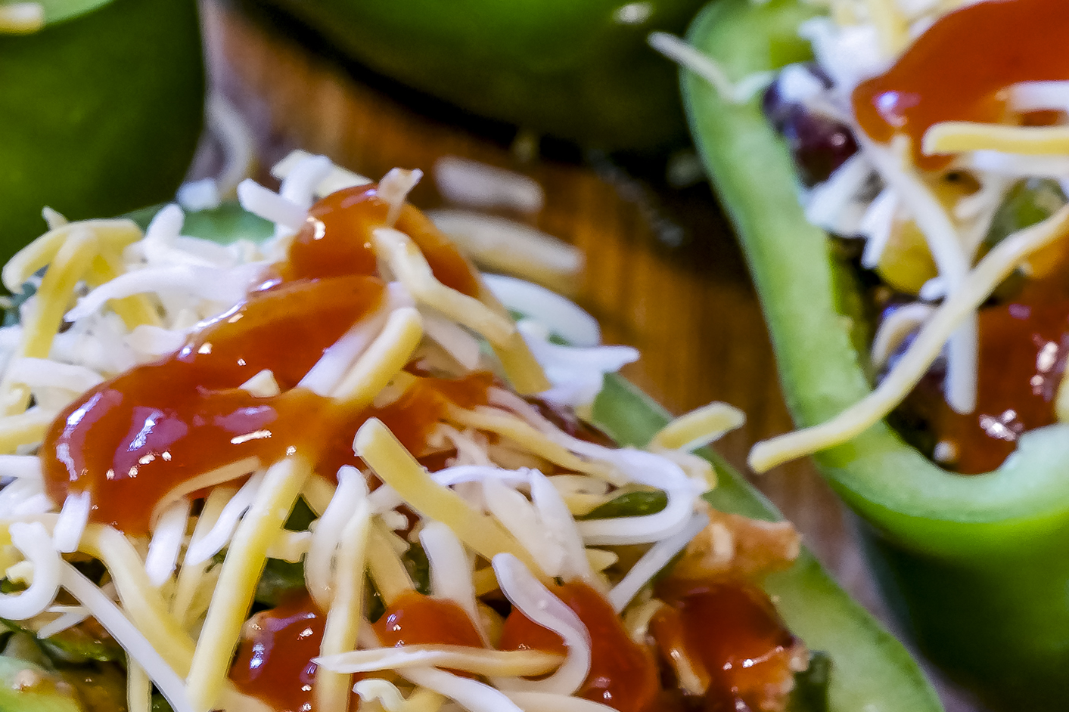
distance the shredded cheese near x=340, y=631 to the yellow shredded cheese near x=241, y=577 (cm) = 0.9
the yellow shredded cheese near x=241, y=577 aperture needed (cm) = 0.3
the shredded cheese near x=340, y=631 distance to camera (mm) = 169
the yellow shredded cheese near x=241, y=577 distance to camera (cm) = 16.9
